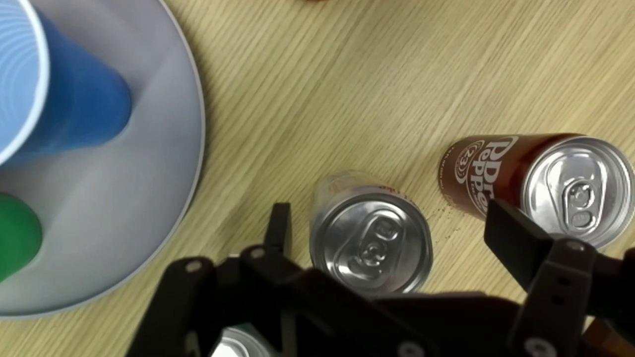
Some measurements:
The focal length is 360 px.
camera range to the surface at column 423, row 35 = 259 millimetres
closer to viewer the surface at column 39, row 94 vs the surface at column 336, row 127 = The surface at column 39, row 94
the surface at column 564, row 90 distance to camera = 268 millimetres
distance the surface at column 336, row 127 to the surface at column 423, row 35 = 90 millimetres
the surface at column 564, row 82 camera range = 268 millimetres
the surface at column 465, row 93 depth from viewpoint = 265 millimetres
